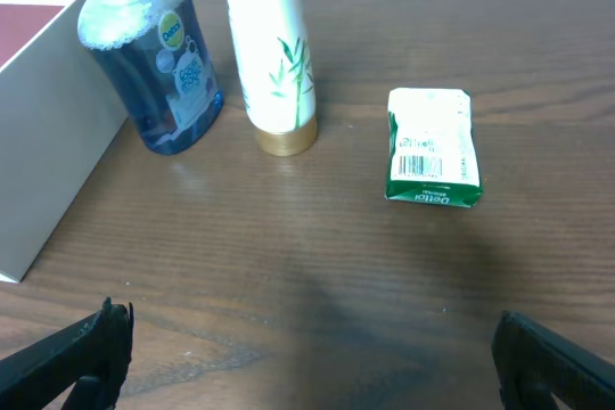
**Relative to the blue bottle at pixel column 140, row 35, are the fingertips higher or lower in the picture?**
Lower.

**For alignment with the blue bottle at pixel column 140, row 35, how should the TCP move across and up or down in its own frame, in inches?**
4.0in left, 2.8in up.

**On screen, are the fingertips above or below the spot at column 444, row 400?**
Above.

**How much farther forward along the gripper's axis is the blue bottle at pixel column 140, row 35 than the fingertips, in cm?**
About 16.3cm.

